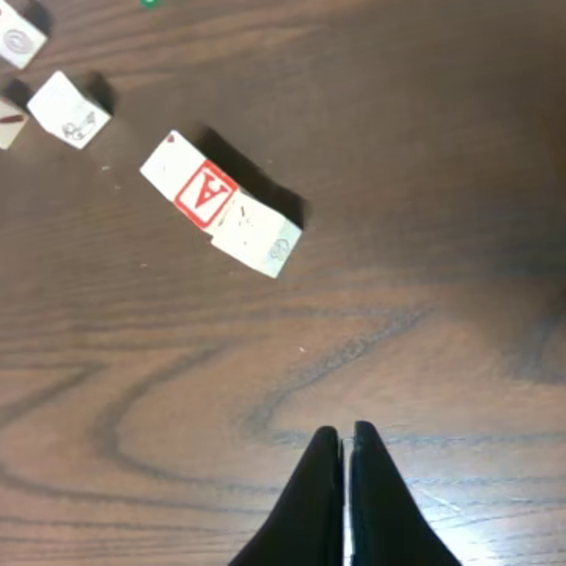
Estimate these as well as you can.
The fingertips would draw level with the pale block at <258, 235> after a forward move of 0.17 meters.
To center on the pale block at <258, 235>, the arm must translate left.
